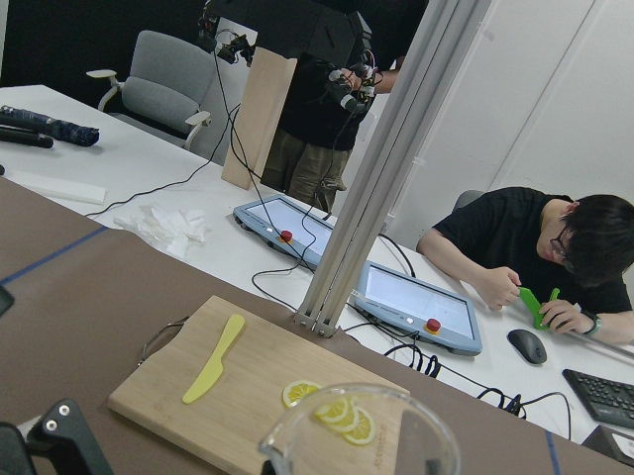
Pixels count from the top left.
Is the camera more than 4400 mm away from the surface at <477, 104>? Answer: No.
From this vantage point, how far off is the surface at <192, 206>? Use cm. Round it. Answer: I'd estimate 118 cm.
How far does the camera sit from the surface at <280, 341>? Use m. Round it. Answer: That's 0.66 m.
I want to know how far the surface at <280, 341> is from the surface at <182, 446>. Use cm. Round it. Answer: Approximately 21 cm.
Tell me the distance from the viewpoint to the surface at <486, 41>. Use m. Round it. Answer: Close to 2.22 m.
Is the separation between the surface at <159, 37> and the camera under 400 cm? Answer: Yes.
